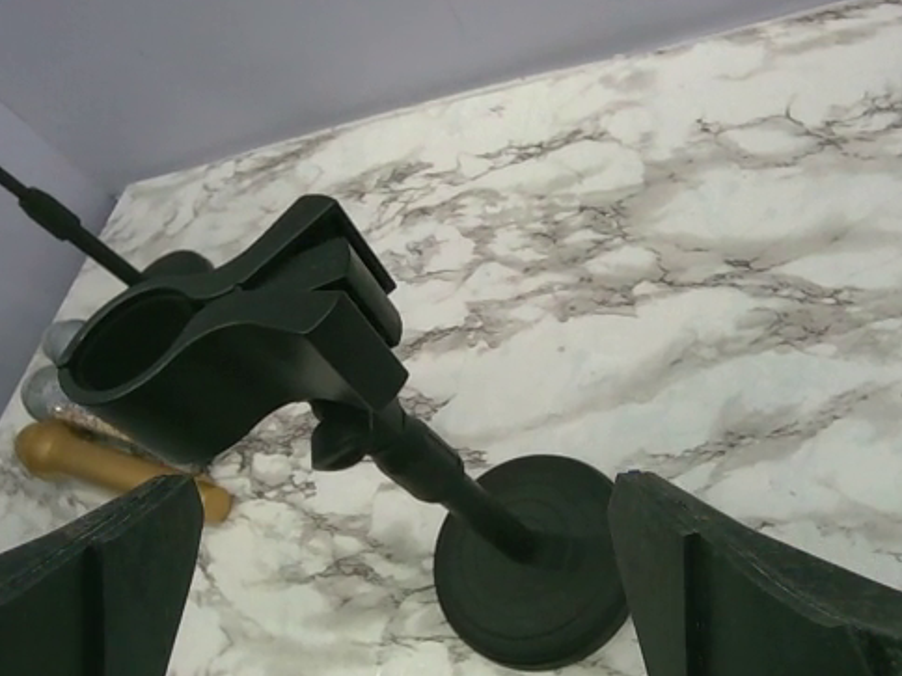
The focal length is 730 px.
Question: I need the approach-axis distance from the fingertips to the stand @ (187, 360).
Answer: 5.5 cm

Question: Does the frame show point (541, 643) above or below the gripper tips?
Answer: below

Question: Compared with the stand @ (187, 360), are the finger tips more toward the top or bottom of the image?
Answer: bottom

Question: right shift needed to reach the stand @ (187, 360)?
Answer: no

